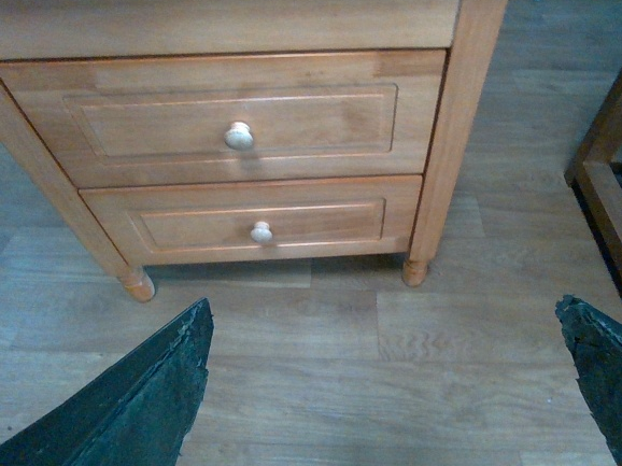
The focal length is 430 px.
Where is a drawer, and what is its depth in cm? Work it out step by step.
Pixel: (321, 217)
Endpoints: (104, 227), (415, 214)
Apparent size = √((415 - 104)² + (227 - 214)²) = 311 px
True size ≈ 37.2 cm
Depth = focal length · true size / apparent size = 430 · 37.2 / 311 = 51.4 cm
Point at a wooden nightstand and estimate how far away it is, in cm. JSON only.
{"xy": [244, 106], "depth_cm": 38.6}
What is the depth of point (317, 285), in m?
0.678
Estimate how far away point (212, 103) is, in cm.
38.1
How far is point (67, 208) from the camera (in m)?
0.471
